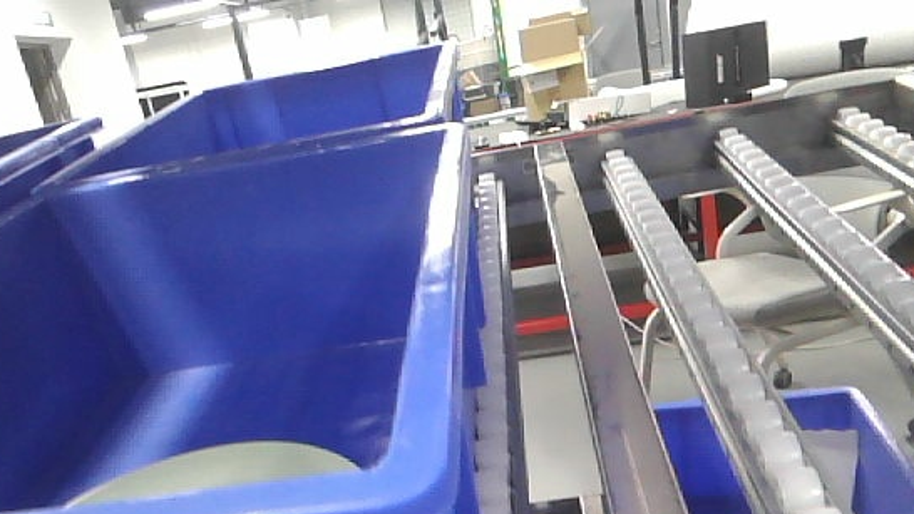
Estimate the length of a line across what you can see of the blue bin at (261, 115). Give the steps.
Actual size ≈ 34.4 cm
Endpoints: (105, 145), (454, 80)
Apparent size = sqrt((454 - 105)^2 + (145 - 80)^2) = 355 px
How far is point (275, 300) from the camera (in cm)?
69.5
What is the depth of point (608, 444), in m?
0.494
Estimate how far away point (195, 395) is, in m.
0.680
